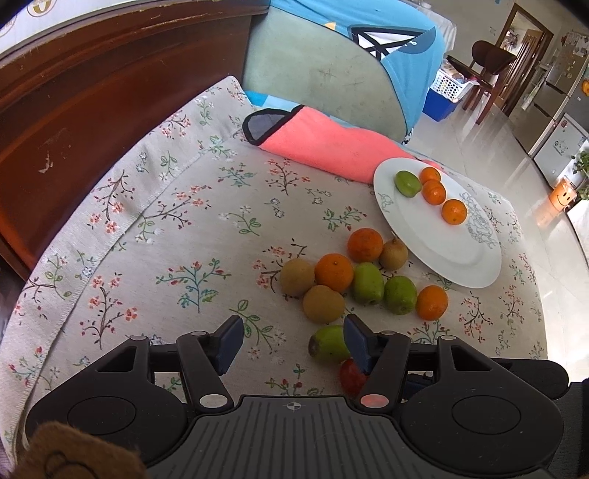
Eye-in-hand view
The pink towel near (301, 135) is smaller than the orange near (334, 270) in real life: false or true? false
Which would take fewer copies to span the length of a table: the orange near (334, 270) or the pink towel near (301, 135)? the pink towel
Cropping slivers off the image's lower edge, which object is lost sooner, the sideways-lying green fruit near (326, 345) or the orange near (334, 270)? the sideways-lying green fruit
